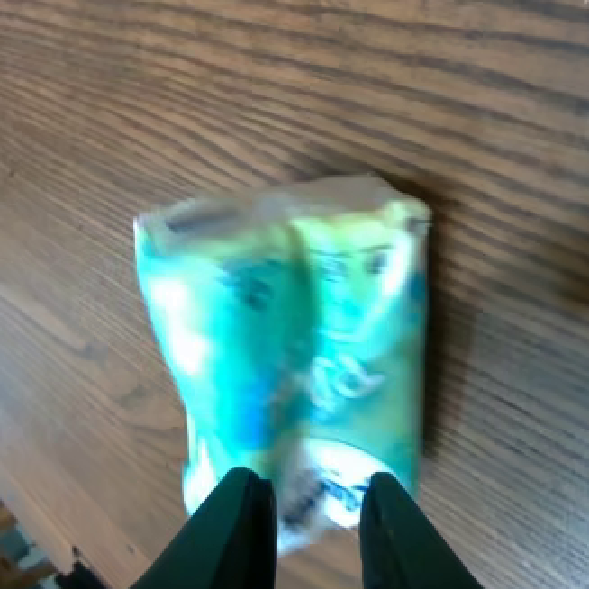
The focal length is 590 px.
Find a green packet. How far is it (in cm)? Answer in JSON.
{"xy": [283, 267], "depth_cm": 10.8}
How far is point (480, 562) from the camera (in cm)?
14.3
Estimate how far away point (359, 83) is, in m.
0.119
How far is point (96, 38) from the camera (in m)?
0.175
